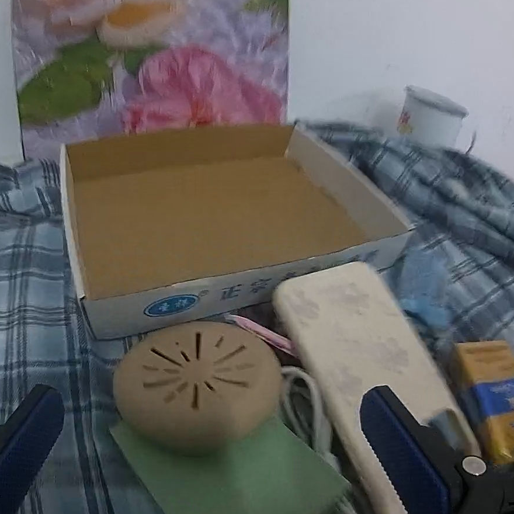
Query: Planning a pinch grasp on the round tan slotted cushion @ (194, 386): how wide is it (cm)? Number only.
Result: 7.7
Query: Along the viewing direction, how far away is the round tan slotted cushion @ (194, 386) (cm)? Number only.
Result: 15.9
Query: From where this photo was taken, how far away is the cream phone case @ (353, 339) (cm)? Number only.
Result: 17.2
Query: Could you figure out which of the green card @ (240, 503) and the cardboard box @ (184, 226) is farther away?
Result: cardboard box
